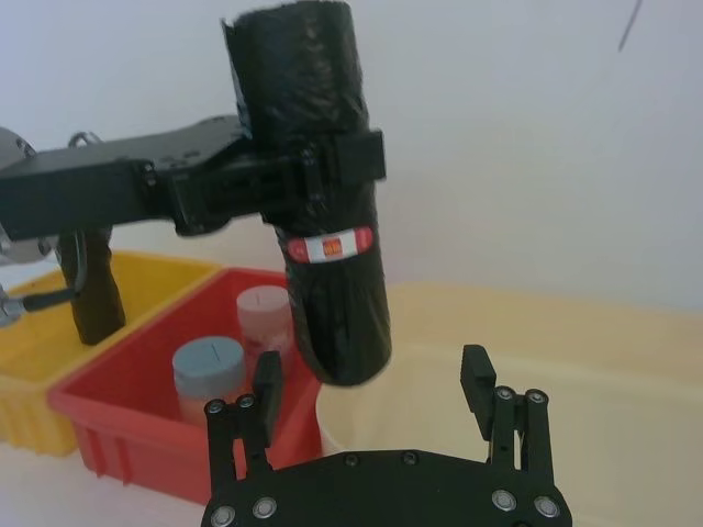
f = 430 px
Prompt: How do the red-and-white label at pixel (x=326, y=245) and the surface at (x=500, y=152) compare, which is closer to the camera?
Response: The red-and-white label at pixel (x=326, y=245)

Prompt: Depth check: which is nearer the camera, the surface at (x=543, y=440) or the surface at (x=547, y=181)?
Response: The surface at (x=543, y=440)

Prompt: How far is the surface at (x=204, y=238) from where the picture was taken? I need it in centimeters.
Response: 56.7 centimeters

